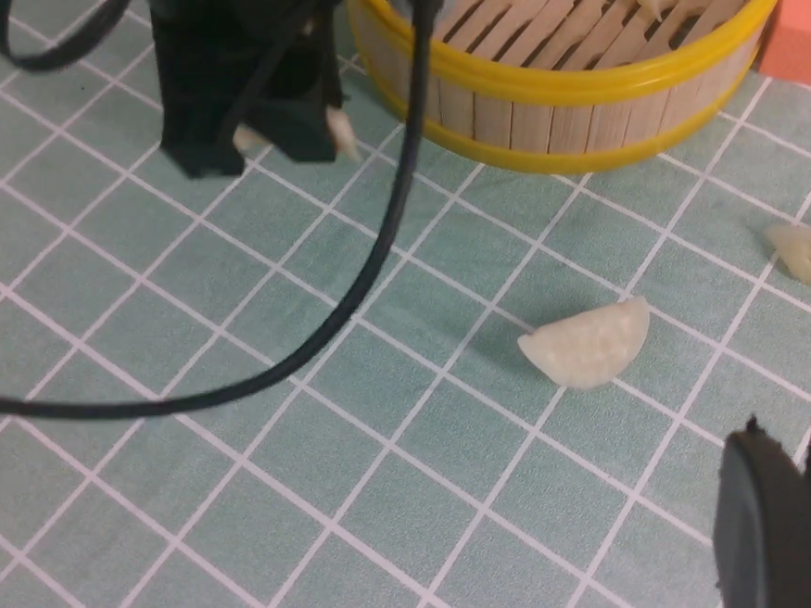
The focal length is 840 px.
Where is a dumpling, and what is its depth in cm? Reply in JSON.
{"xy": [582, 347], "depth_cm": 35.6}
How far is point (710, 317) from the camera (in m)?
0.383
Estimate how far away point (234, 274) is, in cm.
39.9
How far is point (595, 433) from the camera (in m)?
0.359
